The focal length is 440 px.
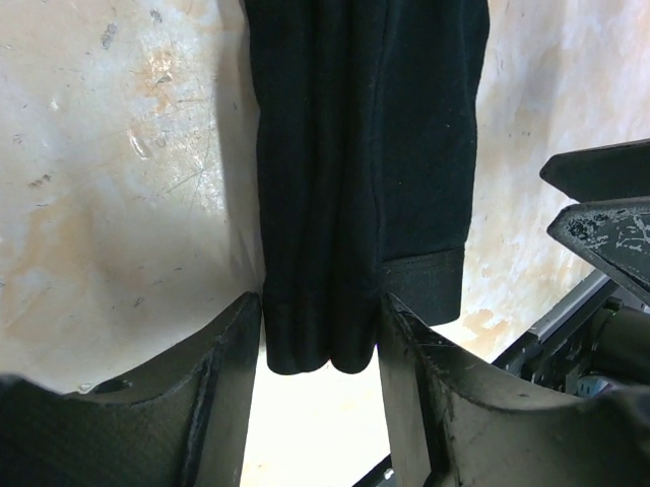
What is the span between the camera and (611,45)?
0.862ft

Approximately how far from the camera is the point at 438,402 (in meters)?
0.063

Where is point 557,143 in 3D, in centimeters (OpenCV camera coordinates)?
(13.4, -5.8, 25.5)

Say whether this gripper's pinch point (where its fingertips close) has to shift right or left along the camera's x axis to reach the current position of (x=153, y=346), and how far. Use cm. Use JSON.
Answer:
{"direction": "left", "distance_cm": 5.0}

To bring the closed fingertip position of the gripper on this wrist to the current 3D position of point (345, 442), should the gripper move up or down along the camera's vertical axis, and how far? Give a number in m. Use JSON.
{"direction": "down", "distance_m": 0.077}

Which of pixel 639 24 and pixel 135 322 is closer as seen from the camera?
pixel 135 322

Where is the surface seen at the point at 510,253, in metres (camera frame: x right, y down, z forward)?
(0.108, 0.006, 0.258)

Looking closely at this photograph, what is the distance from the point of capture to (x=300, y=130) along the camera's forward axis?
132 mm

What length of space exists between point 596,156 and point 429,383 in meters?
0.174

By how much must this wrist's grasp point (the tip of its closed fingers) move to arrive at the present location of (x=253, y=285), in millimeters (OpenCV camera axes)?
(-21, -5, 3)

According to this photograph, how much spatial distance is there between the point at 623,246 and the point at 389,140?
0.279ft

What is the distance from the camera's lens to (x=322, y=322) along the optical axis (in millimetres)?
149

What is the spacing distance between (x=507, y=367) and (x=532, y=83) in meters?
0.181

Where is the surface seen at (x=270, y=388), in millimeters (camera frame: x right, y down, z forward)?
(-21, 56, 170)

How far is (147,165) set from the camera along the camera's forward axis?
0.119m

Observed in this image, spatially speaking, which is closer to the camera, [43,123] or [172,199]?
[43,123]

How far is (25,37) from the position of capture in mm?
95

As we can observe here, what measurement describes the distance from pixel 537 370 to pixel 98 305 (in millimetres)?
293

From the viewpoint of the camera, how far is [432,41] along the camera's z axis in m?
0.148

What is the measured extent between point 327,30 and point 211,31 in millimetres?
33

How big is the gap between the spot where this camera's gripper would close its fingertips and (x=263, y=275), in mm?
20

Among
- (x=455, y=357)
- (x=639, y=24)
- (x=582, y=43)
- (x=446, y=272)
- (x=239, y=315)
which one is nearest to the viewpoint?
(x=455, y=357)

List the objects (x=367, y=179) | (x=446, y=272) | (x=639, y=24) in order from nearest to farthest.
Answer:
1. (x=367, y=179)
2. (x=446, y=272)
3. (x=639, y=24)

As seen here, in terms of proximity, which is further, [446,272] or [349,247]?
[446,272]

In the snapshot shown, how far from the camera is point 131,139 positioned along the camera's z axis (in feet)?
0.375

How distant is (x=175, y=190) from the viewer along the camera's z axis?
0.412 feet

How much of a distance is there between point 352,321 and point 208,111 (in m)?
0.080
